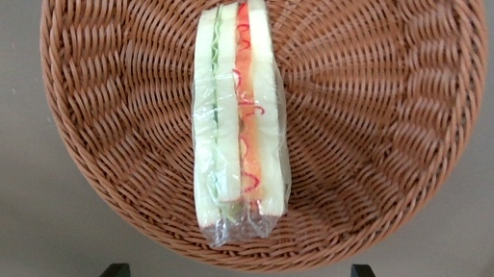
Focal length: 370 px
To bring the sandwich to the basket at (394, 107), is the motion to the right or to the left in the image?
1) right 2) left

1) right

Is the 10 centimetres finger gap too small to fit the sandwich?
1) No 2) Yes

1) No

